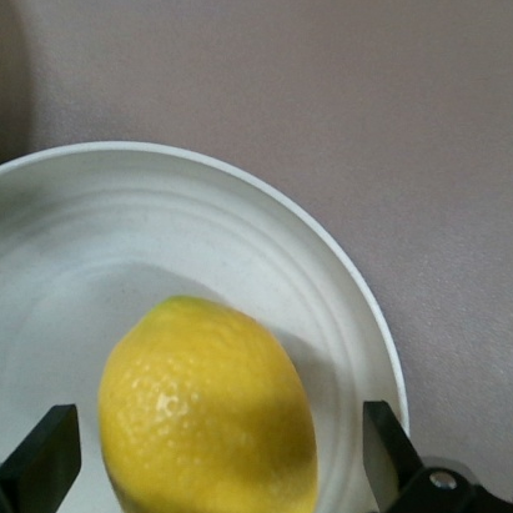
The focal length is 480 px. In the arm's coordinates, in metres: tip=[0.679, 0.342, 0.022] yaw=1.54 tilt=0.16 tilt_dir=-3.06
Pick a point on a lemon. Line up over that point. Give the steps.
Lemon: pixel (207, 429)
Going straight down, the gripper lands at: (221, 409)
Gap right in the image: about 0.000 m
Gap up in the image: about 0.009 m, ignoring height (the point only appears below the landing spot because of the viewpoint)
Image right, in the arm's axes = (cos(yaw), sin(yaw)) = (cos(1.54), sin(1.54)) = (0.031, 1.000)
Image up, in the arm's axes = (-sin(yaw), cos(yaw)) = (-1.000, 0.031)
Move = gap right * image right + gap up * image up = 0.000 * (0.031, 1.000) + 0.009 * (-1.000, 0.031) = (-0.009, 0.000) m
New position = tip + move = (0.679, 0.342) + (-0.009, 0.000) = (0.670, 0.342) m
Distance to move = sqrt((-0.009)^2 + 0.000^2) = 0.009 m
Lined up to begin with (within 0.02 m)? 0.009 < 0.02, so yes
